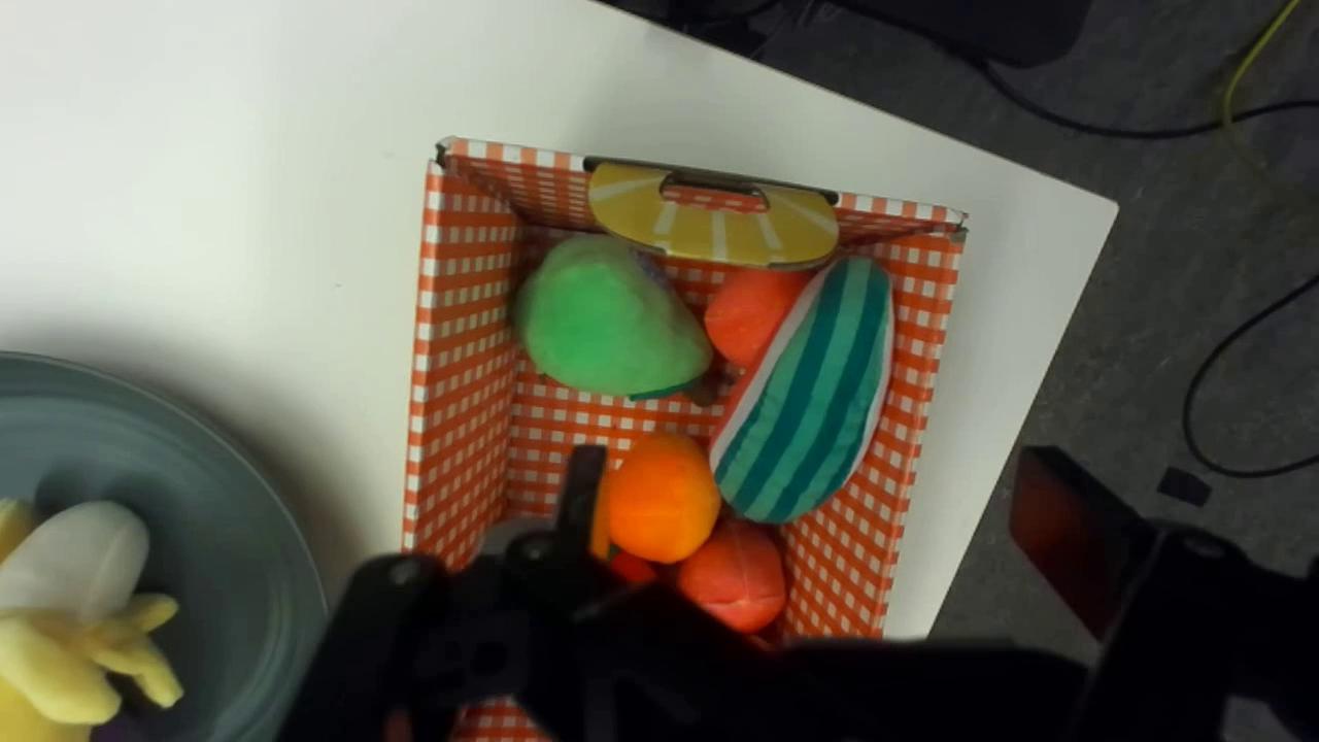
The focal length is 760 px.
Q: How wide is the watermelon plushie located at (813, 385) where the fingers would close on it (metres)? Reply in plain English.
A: The span of the watermelon plushie located at (813, 385) from edge to edge is 0.047 metres.
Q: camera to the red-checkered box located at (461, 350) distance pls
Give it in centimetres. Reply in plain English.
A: The red-checkered box located at (461, 350) appears at a camera distance of 27.8 centimetres.
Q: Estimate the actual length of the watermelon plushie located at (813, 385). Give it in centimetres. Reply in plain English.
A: The longest measurement of the watermelon plushie located at (813, 385) is around 11.6 centimetres.
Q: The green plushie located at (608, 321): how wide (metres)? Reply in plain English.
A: The green plushie located at (608, 321) is approximately 0.062 metres in width.
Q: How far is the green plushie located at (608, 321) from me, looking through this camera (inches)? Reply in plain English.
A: The green plushie located at (608, 321) sits 11.4 inches from the camera.
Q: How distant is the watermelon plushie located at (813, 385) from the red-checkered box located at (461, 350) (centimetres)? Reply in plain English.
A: The 3D distance between the red-checkered box located at (461, 350) and the watermelon plushie located at (813, 385) comes to 12.9 centimetres.
